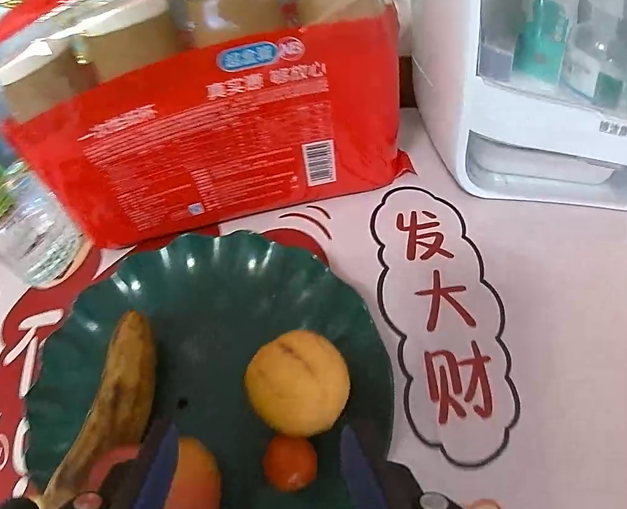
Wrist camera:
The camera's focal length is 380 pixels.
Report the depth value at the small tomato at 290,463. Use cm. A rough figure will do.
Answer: 16 cm
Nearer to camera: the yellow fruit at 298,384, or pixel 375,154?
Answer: The yellow fruit at 298,384
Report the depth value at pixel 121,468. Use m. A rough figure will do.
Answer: 0.08 m
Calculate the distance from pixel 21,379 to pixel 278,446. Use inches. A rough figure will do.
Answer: 9 in
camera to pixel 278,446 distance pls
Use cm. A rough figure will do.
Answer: 17 cm
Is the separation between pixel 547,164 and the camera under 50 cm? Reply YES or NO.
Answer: YES
